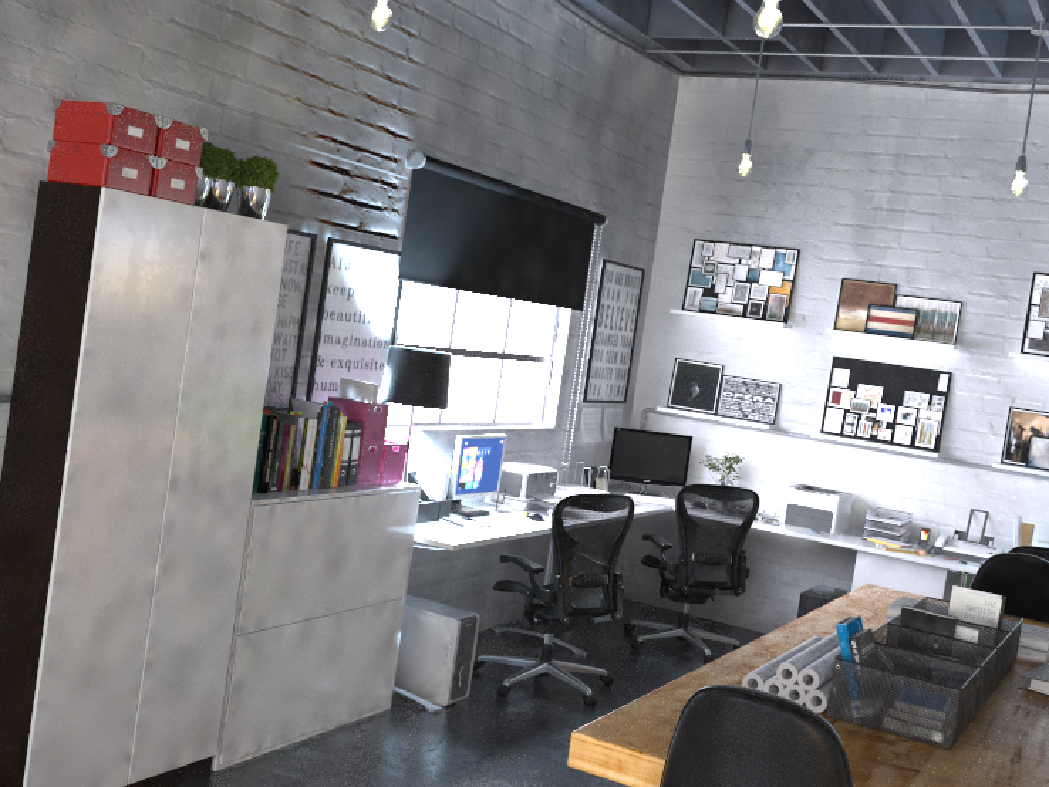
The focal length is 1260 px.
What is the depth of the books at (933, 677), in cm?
354.8
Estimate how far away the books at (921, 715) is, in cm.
325.0
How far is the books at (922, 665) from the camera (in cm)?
354.9
